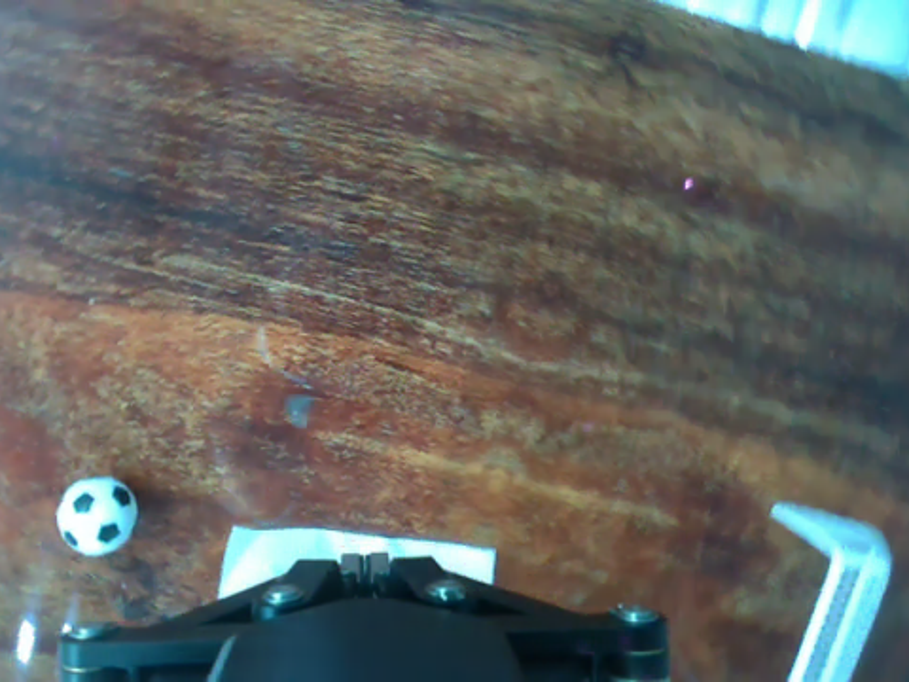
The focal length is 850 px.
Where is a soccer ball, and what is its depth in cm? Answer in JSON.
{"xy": [99, 512], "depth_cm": 39.8}
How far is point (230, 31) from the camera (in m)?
0.399
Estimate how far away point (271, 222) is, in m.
0.411
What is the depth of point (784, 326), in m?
0.428
